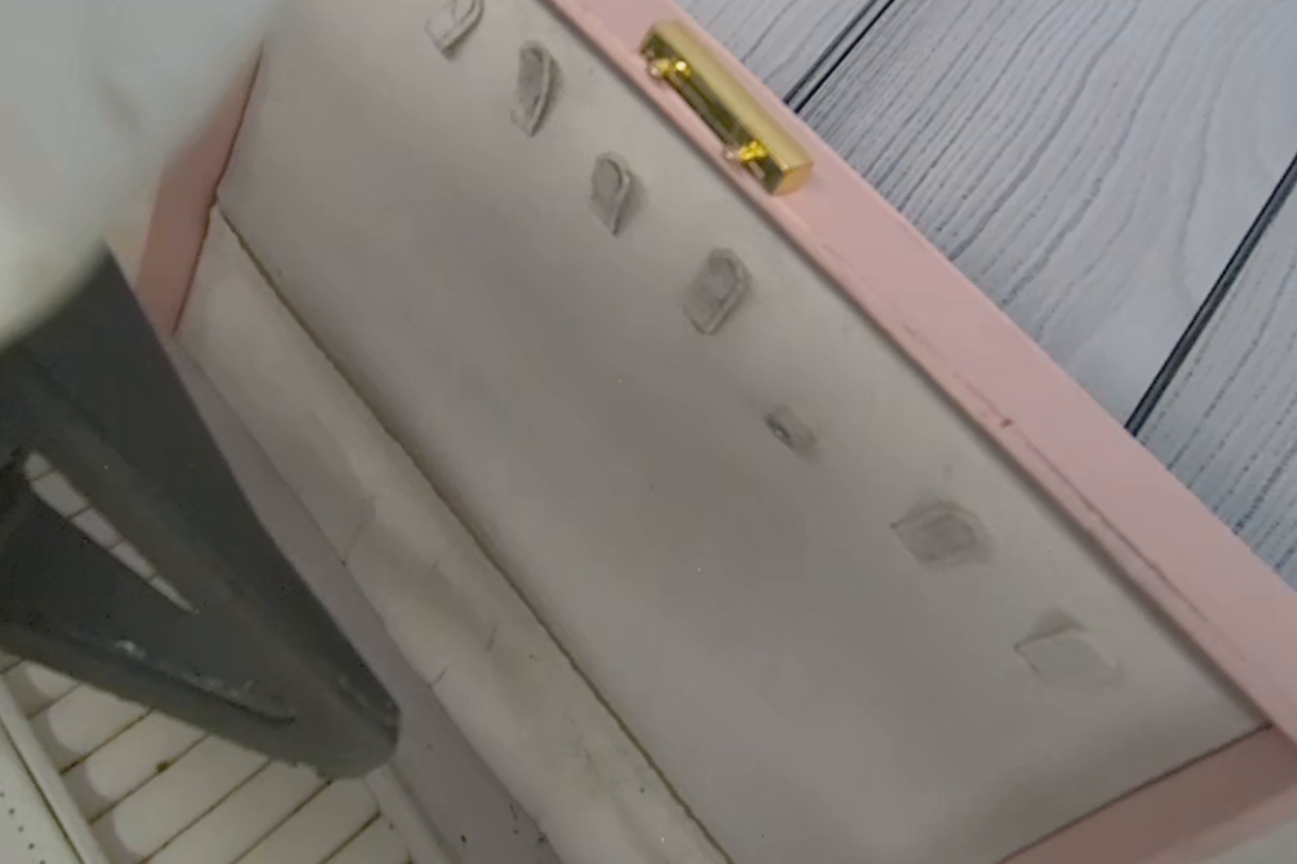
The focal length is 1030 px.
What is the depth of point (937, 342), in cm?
16.2
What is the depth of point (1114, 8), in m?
0.430
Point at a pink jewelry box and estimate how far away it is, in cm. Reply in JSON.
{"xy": [864, 656], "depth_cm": 20.1}
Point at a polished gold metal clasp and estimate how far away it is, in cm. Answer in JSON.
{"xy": [680, 60], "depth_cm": 17.6}
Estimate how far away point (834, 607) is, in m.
0.201
